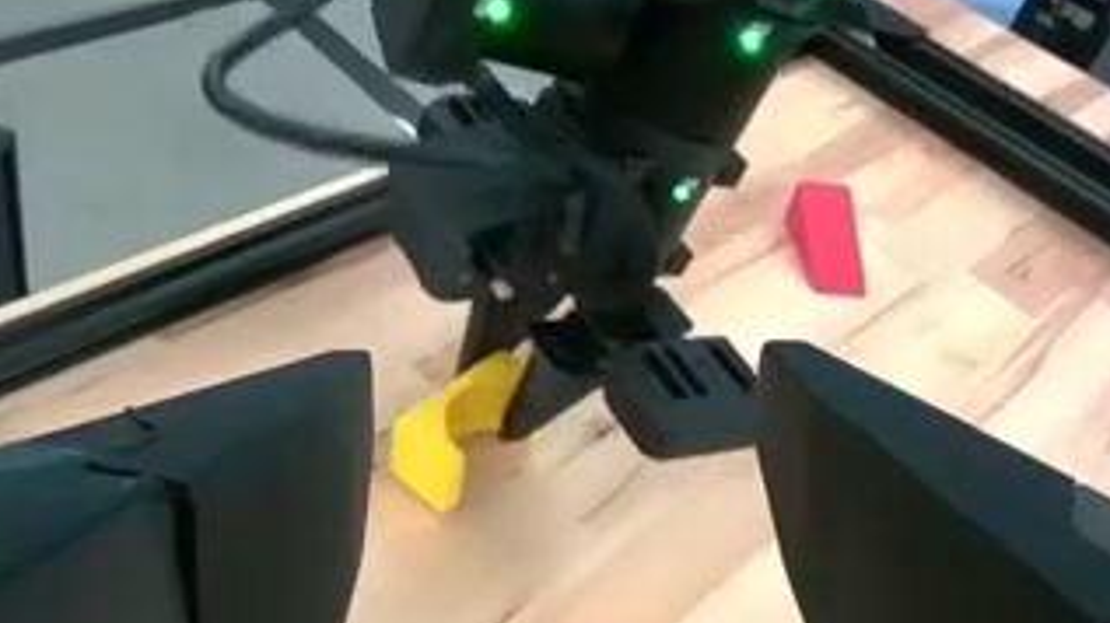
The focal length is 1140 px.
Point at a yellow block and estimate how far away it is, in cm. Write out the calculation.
Location: (463, 414)
Endpoints: (414, 487), (481, 360)
Apparent size = sqrt((481 - 414)**2 + (487 - 360)**2) = 144 px
Actual size ~ 5.6 cm
Depth = focal length * actual size / apparent size = 1140 * 5.6 / 144 = 44.3 cm
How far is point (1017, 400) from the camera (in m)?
0.560
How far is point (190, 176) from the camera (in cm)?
188.6
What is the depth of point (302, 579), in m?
0.081
